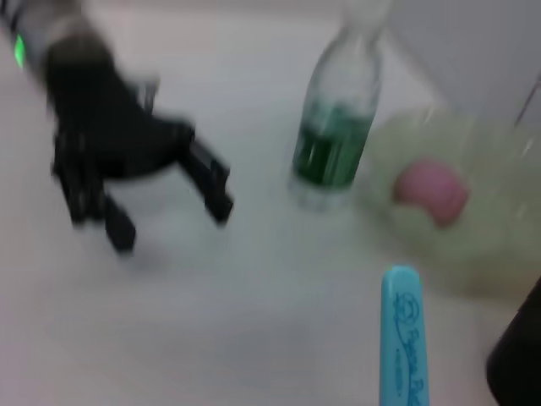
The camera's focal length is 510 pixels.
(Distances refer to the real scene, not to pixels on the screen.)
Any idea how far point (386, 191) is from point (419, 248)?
62 millimeters
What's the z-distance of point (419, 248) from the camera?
449 millimeters
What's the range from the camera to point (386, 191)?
478 millimeters
